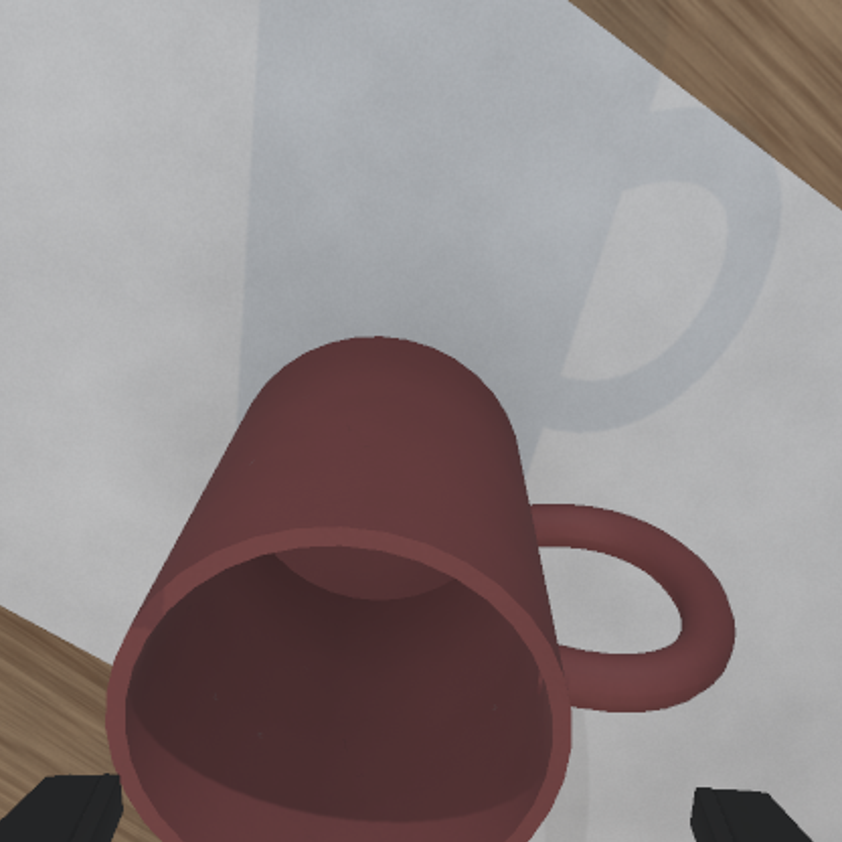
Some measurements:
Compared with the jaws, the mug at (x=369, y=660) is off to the left.
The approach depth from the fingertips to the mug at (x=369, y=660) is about 93mm.
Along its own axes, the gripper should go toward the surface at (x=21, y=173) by 88mm left and 72mm up.
